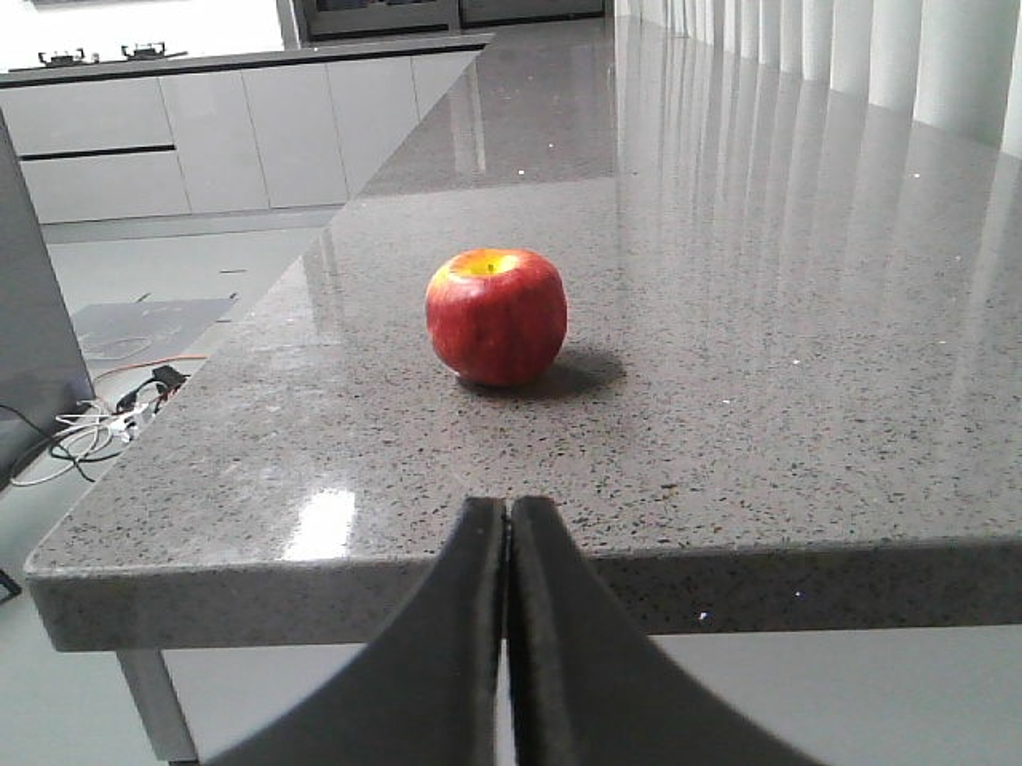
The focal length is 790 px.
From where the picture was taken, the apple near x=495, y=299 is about 372 mm away.
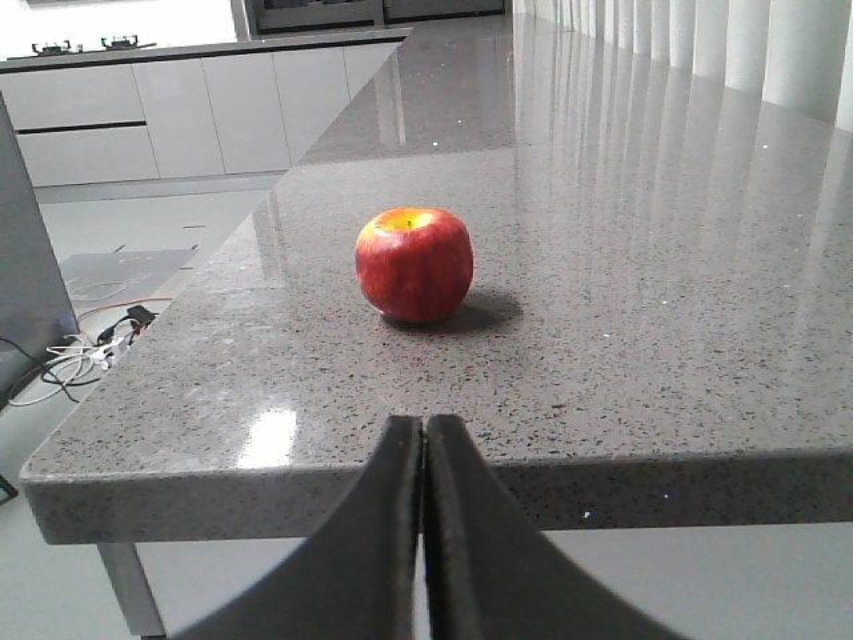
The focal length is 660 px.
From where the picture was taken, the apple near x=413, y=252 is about 372 mm away.
